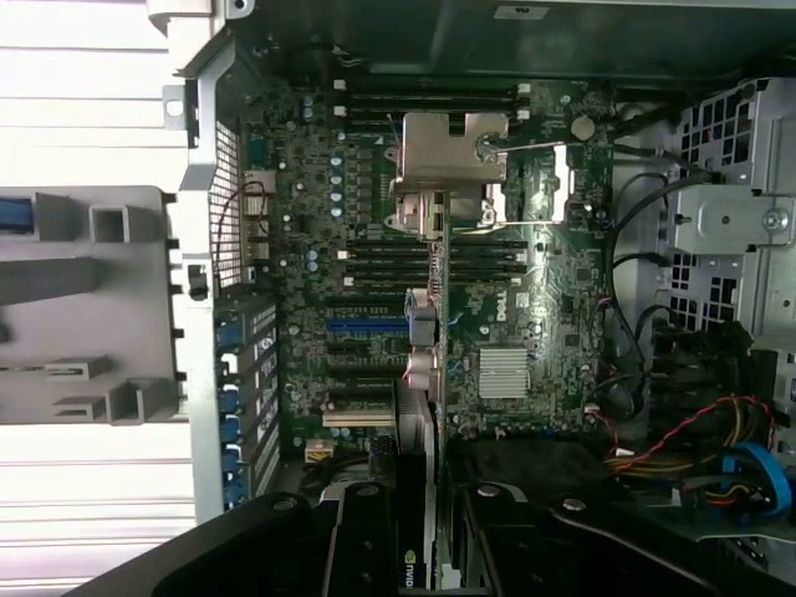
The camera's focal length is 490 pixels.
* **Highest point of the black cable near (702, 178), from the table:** 88 mm
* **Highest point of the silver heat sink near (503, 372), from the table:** 21 mm
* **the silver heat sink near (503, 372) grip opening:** 43 mm
